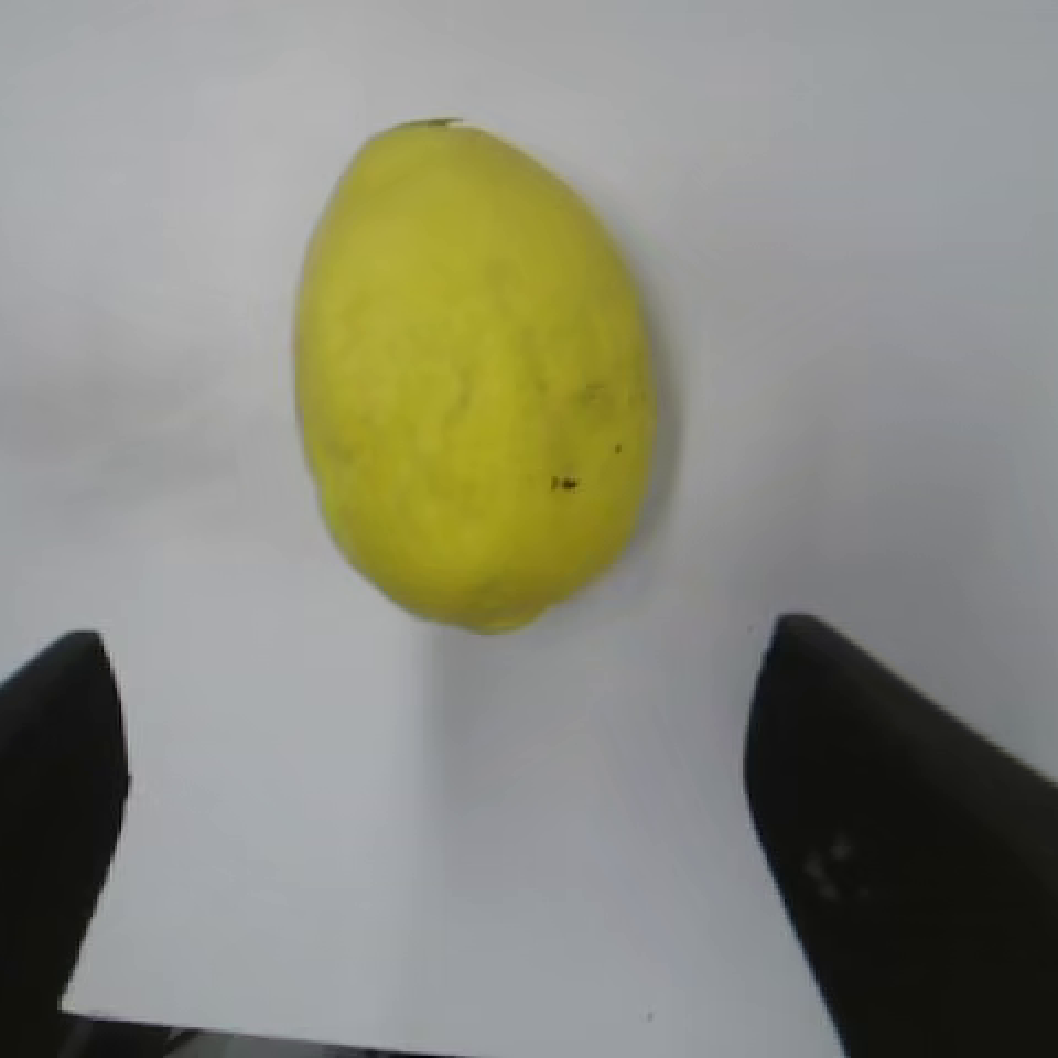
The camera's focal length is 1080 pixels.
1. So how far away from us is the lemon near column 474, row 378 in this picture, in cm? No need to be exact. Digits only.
16
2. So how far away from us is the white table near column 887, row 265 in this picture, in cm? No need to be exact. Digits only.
21
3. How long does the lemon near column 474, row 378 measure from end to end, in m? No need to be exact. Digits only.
0.08
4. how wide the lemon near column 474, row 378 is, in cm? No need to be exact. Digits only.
6
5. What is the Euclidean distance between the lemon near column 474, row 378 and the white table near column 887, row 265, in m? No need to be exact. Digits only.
0.10
